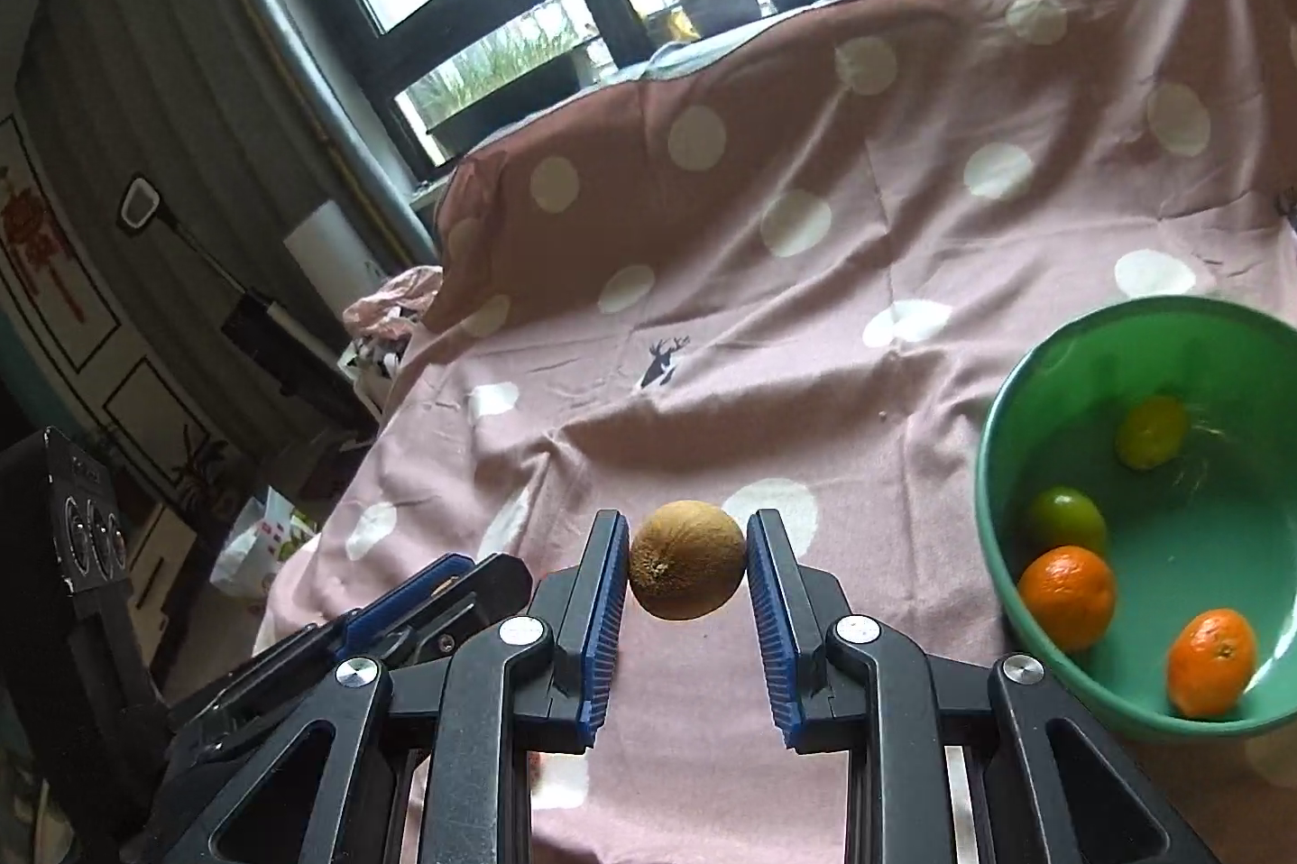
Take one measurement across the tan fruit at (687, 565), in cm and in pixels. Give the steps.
True size ≈ 2.6 cm
Edges: (687, 500), (687, 619)
Size in the image = 619 − 500 = 119 px
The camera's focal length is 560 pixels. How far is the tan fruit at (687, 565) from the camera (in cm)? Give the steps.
Depth = focal length × true size ÷ size in the image = 560 × 2.6 ÷ 119 = 12.2 cm
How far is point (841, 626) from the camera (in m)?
0.079
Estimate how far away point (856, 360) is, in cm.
32.5
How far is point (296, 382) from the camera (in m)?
1.168
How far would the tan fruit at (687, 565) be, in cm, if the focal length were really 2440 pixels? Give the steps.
Depth = focal length × true size ÷ size in the image = 2440 × 2.6 ÷ 119 = 53.3 cm
